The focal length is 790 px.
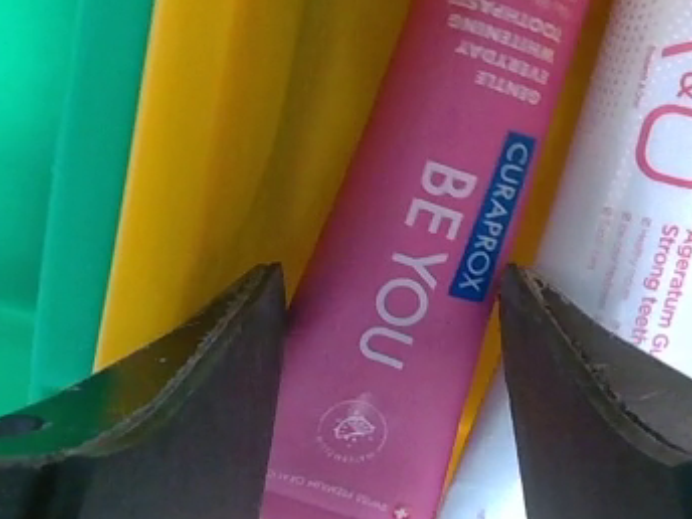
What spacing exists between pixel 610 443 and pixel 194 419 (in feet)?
0.144

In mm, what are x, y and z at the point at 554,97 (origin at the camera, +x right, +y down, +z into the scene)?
(38, -30, 141)

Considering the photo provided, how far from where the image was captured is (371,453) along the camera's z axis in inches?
6.08

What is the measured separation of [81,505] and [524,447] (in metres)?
0.085

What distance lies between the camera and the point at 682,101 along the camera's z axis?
13.3 cm

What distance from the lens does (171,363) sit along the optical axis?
9.9 cm

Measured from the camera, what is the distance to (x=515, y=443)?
0.455 ft

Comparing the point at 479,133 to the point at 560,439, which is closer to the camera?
the point at 560,439

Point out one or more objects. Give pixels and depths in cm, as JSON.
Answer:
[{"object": "magenta toothpaste", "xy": [449, 169], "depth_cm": 13.8}]

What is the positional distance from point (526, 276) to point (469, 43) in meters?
0.042

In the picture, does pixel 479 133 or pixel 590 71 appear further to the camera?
pixel 590 71

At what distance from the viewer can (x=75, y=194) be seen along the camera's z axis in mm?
113

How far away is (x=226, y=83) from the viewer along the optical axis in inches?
4.09

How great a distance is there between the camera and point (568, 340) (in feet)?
0.338

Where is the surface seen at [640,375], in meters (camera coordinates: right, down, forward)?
(0.034, 0.013, 0.091)

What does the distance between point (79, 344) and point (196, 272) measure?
21 mm

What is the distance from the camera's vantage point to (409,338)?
0.147m

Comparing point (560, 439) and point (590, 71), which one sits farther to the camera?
point (590, 71)
